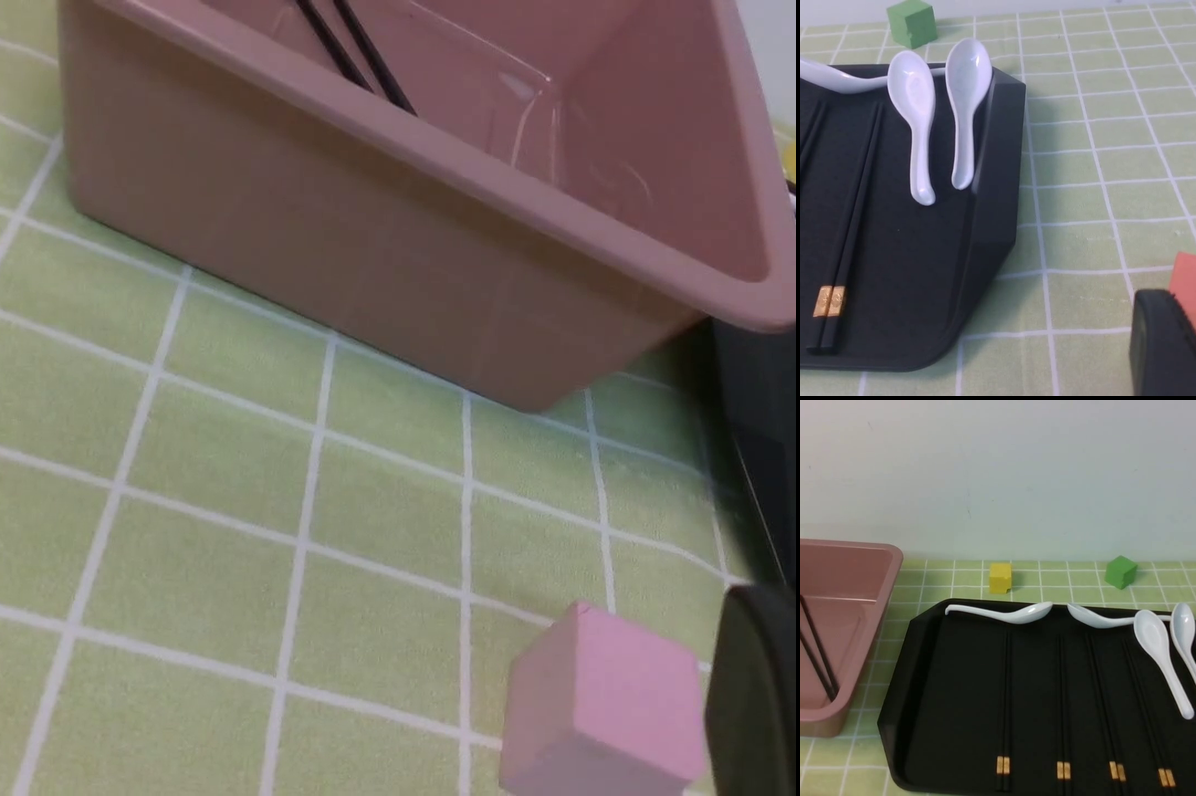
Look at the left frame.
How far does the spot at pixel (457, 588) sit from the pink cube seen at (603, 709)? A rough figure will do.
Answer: around 58 mm
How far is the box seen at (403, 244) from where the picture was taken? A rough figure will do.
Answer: around 265 mm
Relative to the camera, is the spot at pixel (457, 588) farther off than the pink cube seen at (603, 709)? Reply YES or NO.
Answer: YES
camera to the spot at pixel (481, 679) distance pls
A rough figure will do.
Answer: around 248 mm
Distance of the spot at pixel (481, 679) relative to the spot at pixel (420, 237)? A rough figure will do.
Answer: around 114 mm
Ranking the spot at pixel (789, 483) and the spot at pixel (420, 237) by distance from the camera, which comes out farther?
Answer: the spot at pixel (789, 483)
